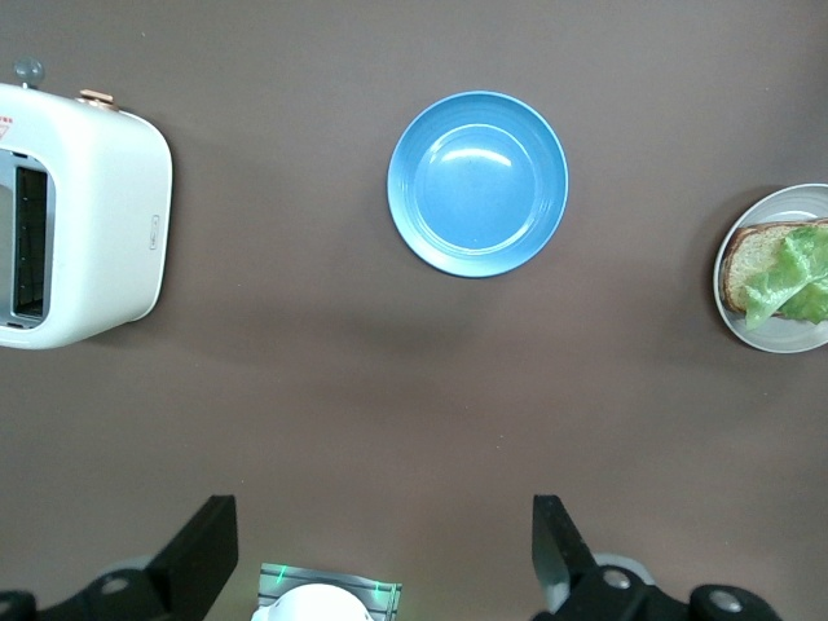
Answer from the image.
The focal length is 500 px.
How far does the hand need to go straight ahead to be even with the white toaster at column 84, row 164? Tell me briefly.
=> 269 mm or so.
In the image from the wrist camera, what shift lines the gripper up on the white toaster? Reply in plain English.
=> Needs 272 mm left and 167 mm up to point at the white toaster.
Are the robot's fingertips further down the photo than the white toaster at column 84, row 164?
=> Yes.
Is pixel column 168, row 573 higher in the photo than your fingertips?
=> No.
